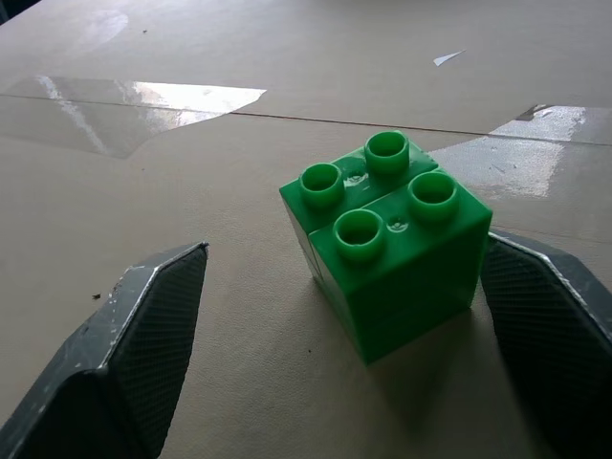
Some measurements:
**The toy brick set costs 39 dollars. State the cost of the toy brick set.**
The toy brick set costs 39 dollars.

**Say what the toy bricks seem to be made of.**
They seem to be made of shiny plastic.

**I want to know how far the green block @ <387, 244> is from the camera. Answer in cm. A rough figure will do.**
approximately 7 cm

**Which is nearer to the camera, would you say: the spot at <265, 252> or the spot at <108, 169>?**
the spot at <265, 252>

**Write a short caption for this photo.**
Green toy bricks between gripper fingers

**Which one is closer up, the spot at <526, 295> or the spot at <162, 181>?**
the spot at <526, 295>

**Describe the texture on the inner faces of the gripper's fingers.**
Fine parallel ridges

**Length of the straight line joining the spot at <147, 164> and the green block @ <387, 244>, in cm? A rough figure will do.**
approximately 15 cm

